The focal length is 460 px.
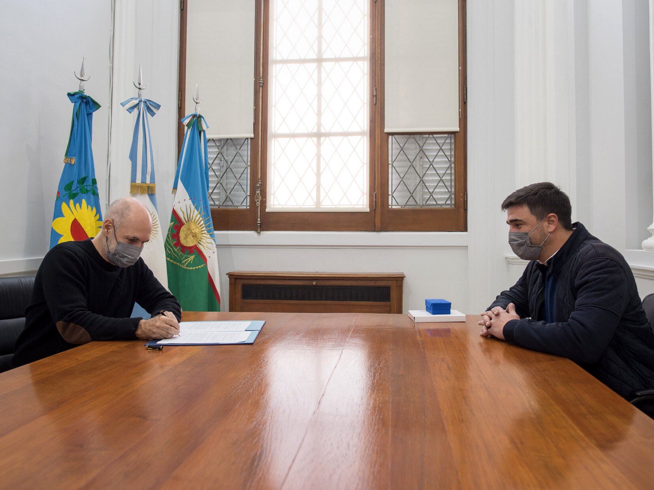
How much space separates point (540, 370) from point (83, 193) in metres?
2.88

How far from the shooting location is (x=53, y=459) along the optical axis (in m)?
0.73

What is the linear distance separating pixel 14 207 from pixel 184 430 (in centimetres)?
260

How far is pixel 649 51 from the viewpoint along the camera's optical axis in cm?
235

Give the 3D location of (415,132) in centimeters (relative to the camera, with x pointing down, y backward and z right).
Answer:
(-96, -396, 76)

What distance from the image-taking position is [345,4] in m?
4.09

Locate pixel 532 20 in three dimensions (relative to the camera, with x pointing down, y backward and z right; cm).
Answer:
(-164, -337, 151)

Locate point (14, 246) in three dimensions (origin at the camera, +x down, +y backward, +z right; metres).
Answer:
(0.01, -2.80, -1.87)

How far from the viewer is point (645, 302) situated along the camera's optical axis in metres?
1.72

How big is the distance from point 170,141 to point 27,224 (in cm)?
158

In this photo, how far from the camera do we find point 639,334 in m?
1.50

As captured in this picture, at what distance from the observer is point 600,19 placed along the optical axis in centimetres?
260

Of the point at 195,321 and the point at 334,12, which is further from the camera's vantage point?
the point at 334,12

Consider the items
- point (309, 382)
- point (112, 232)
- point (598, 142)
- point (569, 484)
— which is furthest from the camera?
point (598, 142)

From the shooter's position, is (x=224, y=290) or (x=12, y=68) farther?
(x=224, y=290)

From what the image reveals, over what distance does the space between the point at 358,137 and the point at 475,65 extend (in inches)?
44.0

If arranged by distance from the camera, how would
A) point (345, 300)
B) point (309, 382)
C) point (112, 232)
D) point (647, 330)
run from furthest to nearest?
1. point (345, 300)
2. point (112, 232)
3. point (647, 330)
4. point (309, 382)

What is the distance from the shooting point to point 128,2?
3951mm

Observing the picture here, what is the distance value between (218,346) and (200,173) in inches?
99.5

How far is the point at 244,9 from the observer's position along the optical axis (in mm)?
4177

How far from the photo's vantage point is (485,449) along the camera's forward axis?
2.52 ft

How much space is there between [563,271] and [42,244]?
304 cm
